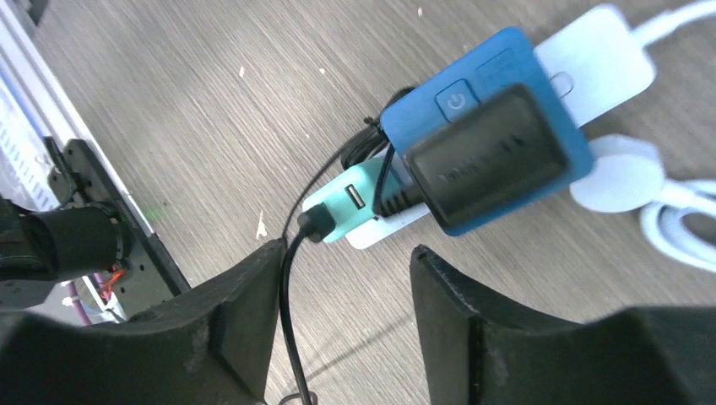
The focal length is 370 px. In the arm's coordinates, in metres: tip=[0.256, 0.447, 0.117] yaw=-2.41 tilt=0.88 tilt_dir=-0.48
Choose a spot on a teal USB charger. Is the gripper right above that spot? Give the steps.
Teal USB charger: pixel (346, 194)
Going straight down, the gripper lands at: (395, 230)
Error right in the picture ≈ -0.010 m
Error up in the picture ≈ 0.022 m
Picture right, in the arm's axes = (cos(yaw), sin(yaw)) = (cos(-2.41), sin(-2.41)) = (-0.744, -0.668)
Picture up, in the arm's axes = (-sin(yaw), cos(yaw)) = (0.668, -0.744)
Move = error right · picture right + error up · picture up = -0.010 · (-0.744, -0.668) + 0.022 · (0.668, -0.744) = (0.022, -0.010) m
Target = tip + move = (0.256, 0.447) + (0.022, -0.010) = (0.278, 0.437) m
Length of the move = √(0.022² + (-0.010)²) = 0.024 m
Lined up (within 0.02 m)? 0.024 ≥ 0.02, so no
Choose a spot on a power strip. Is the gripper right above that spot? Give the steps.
Power strip: pixel (593, 56)
Going straight down, the gripper lands at: (395, 230)
Error right in the picture ≈ 0.095 m
Error up in the picture ≈ 0.085 m
Picture right, in the arm's axes = (cos(yaw), sin(yaw)) = (cos(-2.41), sin(-2.41)) = (-0.744, -0.668)
Picture up, in the arm's axes = (-sin(yaw), cos(yaw)) = (0.668, -0.744)
Move = error right · picture right + error up · picture up = 0.095 · (-0.744, -0.668) + 0.085 · (0.668, -0.744) = (-0.014, -0.127) m
Target = tip + move = (0.256, 0.447) + (-0.014, -0.127) = (0.242, 0.320) m
Length of the move = √((-0.014)² + (-0.127)²) = 0.128 m
Lined up (within 0.02 m)? 0.128 ≥ 0.02, so no
